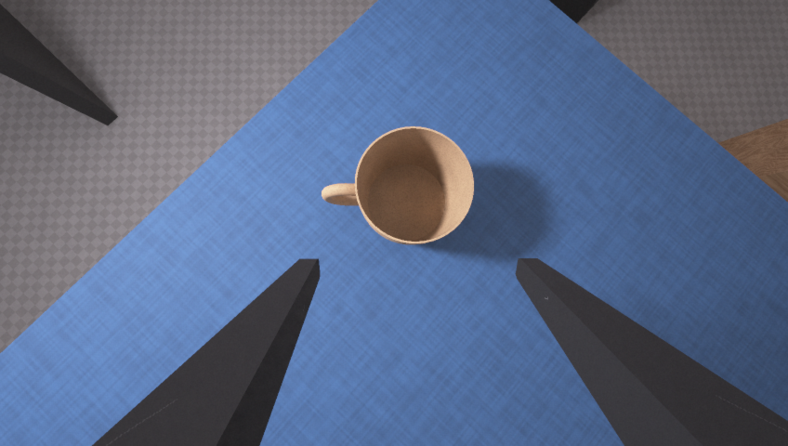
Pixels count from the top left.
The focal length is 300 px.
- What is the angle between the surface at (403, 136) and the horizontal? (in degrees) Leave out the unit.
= 89
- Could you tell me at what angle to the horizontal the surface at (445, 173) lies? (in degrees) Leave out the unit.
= 84
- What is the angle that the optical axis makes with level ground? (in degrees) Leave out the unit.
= 83
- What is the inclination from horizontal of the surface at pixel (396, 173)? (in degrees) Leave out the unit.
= 0
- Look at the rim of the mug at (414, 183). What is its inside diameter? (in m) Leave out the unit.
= 0.09
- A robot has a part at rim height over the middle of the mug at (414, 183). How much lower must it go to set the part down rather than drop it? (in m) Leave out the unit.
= 0.07
